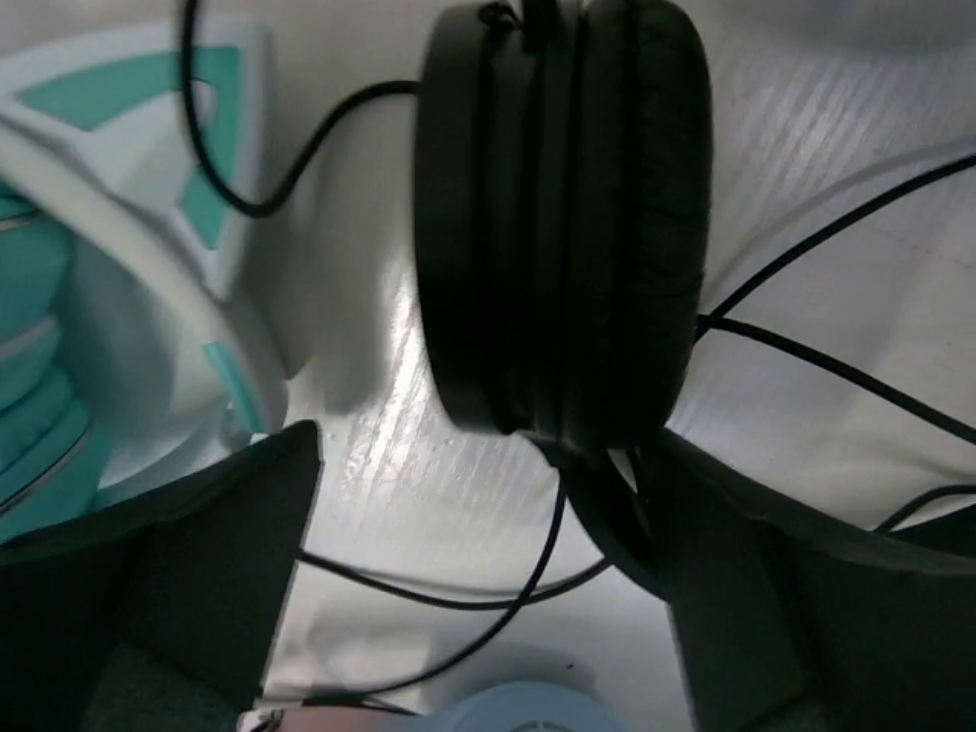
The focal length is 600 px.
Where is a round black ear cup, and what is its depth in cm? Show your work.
Position in the image: (638, 227)
Endpoints: (571, 223), (706, 232)
Apparent size = sqrt((706 - 571)^2 + (232 - 223)^2) = 135 px
Real size: about 1.6 cm
Depth = focal length * real size / apparent size = 600 * 1.6 / 135 = 7.1 cm
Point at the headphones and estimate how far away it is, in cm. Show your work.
Position in the image: (565, 151)
Endpoints: (420, 297), (699, 297)
Apparent size = 699 - 420 = 279 px
Real size: about 3.5 cm
Depth = focal length * real size / apparent size = 600 * 3.5 / 279 = 7.5 cm
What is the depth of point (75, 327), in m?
0.133
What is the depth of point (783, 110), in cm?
12.0
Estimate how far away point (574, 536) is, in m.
0.170
